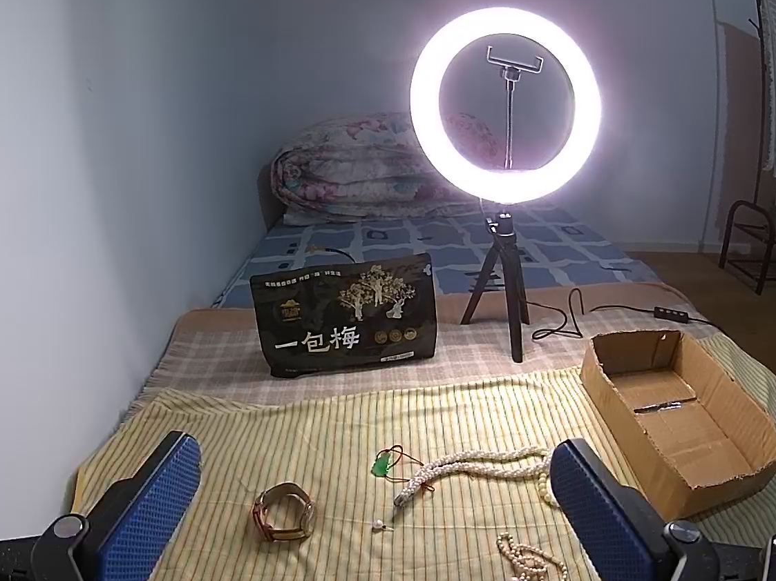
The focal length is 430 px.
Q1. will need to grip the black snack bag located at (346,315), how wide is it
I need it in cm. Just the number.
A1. 14.3

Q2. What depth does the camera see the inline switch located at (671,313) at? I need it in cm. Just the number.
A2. 62.5

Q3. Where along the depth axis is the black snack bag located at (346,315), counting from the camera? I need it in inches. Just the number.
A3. 21.9

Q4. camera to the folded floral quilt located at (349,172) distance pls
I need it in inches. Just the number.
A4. 48.9

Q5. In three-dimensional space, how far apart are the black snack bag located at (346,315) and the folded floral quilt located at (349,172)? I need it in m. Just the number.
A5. 0.812

